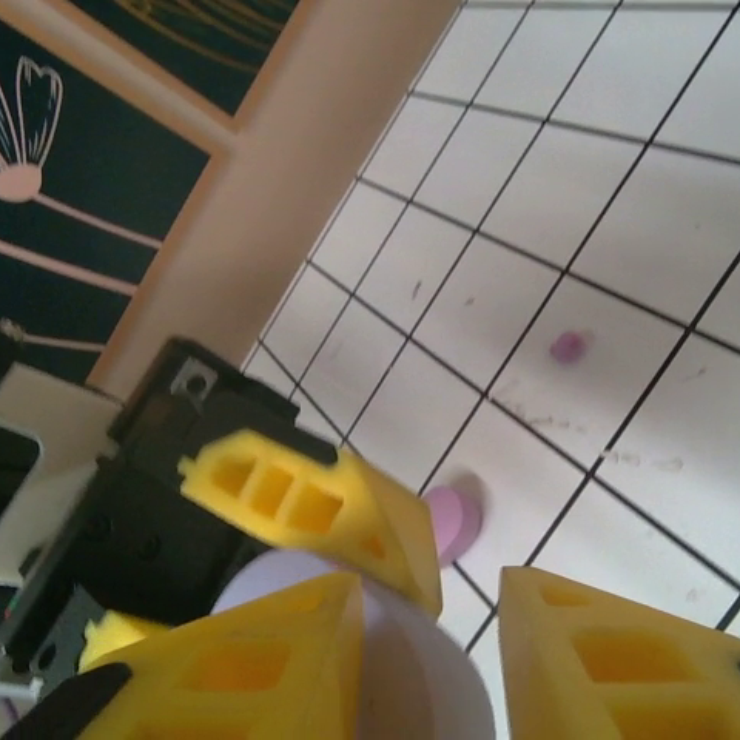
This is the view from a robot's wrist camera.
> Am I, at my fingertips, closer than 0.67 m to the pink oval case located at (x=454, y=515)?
yes
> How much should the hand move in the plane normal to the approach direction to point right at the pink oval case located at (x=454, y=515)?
right by 0.020 m and down by 0.175 m
